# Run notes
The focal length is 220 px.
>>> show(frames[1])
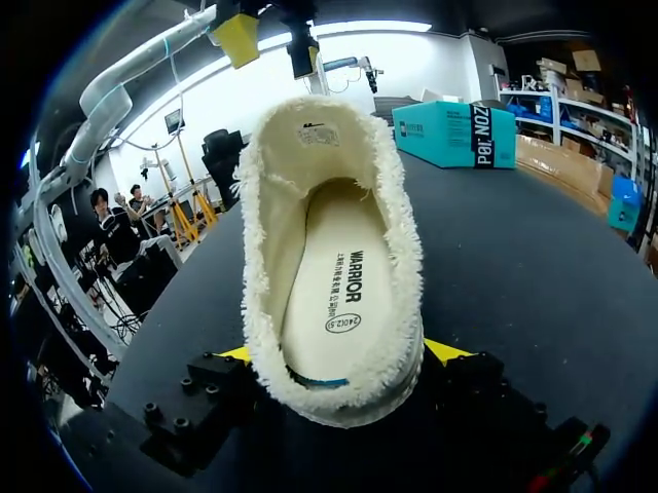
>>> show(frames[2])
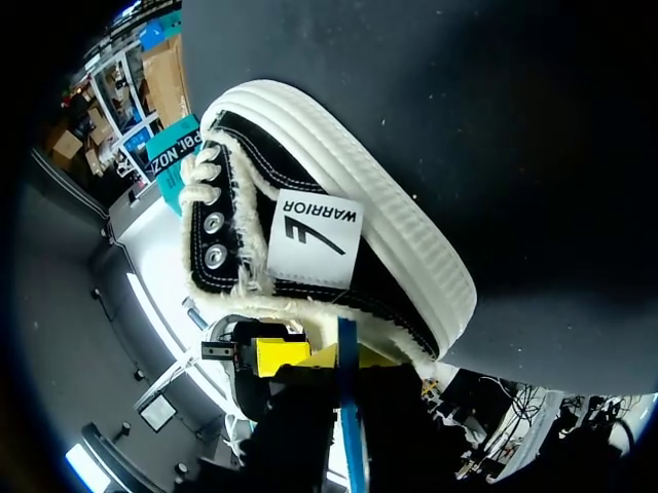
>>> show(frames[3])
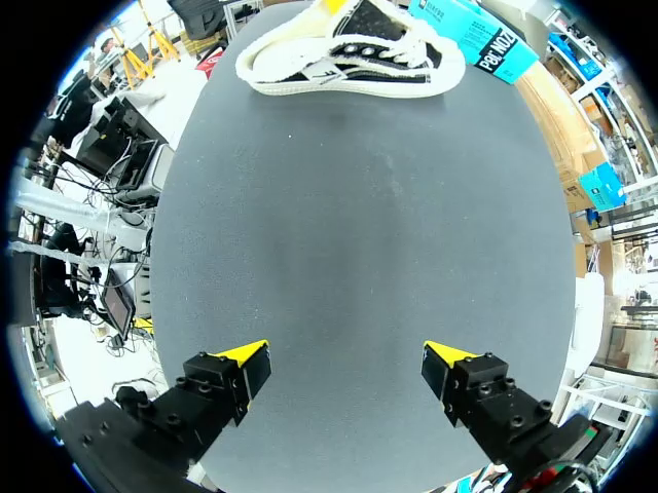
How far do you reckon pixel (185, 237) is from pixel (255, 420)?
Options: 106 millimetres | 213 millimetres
213 millimetres
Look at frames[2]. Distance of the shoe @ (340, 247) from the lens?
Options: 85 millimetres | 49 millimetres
85 millimetres
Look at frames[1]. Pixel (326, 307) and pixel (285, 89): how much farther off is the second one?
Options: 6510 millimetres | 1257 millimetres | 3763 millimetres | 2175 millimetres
2175 millimetres
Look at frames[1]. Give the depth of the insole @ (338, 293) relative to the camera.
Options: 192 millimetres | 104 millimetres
104 millimetres
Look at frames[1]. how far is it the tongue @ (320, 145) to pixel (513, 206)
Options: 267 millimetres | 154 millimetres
267 millimetres
